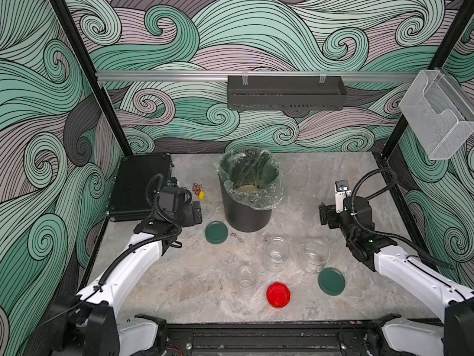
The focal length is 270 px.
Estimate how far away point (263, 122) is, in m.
1.145
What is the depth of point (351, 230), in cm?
65.3
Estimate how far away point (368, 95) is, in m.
1.044
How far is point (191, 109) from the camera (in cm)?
111.1
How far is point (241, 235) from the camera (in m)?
0.977
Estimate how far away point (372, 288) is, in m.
0.855
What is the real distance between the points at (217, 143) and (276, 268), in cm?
61.6
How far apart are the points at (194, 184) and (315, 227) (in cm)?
50.1
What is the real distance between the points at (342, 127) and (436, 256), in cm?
59.8
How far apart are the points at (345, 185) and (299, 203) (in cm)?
34.5
